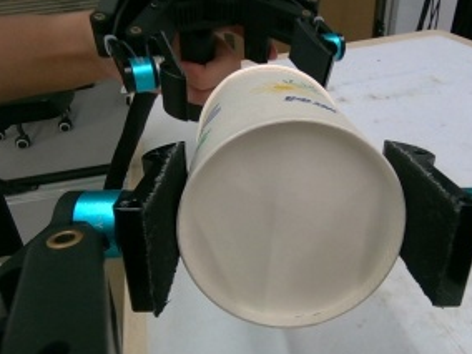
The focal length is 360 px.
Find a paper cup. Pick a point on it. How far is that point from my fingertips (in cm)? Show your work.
Where the fingertips would meet: at (284, 210), depth ≈ 11.2 cm
Paper cup: at (291, 216), depth ≈ 8.4 cm
Ahead = object depth − fingertip depth = 8.4 − 11.2 = -2.8 cm
Right of the fingertips ≈ 0.0 cm
Down from the fingertips ≈ 0.0 cm
Straight-line distance = √(ahead² + right² + down²) = √((-2.8)² + 0.0² + 0.0²) = 2.8 cm
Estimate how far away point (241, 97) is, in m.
0.10
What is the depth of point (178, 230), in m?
0.08
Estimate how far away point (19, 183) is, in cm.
137.2
